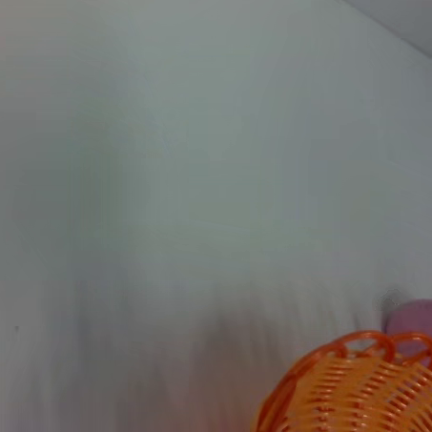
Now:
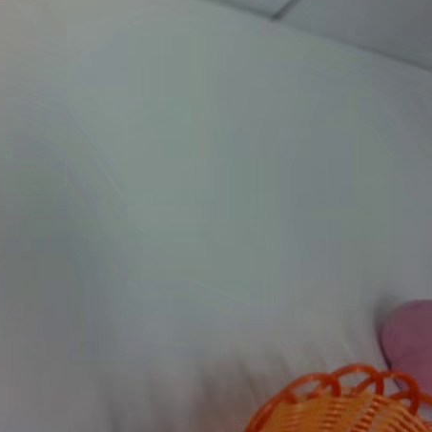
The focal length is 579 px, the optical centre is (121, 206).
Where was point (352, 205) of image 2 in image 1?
[379, 195]
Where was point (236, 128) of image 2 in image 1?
[283, 91]
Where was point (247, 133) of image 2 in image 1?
[293, 99]
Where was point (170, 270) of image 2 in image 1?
[198, 214]
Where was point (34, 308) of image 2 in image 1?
[62, 217]
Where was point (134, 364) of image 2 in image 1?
[150, 296]
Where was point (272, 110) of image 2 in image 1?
[320, 82]
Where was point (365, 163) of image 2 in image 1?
[398, 158]
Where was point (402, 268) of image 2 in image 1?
[415, 267]
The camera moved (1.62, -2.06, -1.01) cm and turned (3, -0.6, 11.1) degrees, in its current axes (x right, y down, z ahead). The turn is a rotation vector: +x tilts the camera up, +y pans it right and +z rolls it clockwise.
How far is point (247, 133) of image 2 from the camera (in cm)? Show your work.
Same point in image 1: (293, 99)
Lens distortion: small
Without the rotation = (293, 99) rotated by (-3, 0.6, -11.1) degrees = (277, 98)
Shift in y = 98 - 133 = -35 px
Pixels from centre = 98 - 206 = -108 px
Depth = (focal length × move down - pixels from centre × move ahead) / shift = (579 × (-2.06) - (-108) × (-1.01)) / (-35) = (-1192.74 - 109.08) / (-35) = -1301.82 / (-35) = 37.2 cm
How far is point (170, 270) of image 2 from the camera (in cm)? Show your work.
Same point in image 1: (198, 214)
Lens distortion: small
Without the rotation = (198, 214) rotated by (-3, 0.6, -11.1) degrees = (207, 229)
Shift in y = 229 - 270 = -41 px
Pixels from centre = 229 - 206 = 23 px
Depth = (focal length × move down - pixels from centre × move ahead) / shift = (579 × (-2.06) - 23 × (-1.01)) / (-41) = (-1192.74 - (-23.23)) / (-41) = -1169.51 / (-41) = 28.5 cm
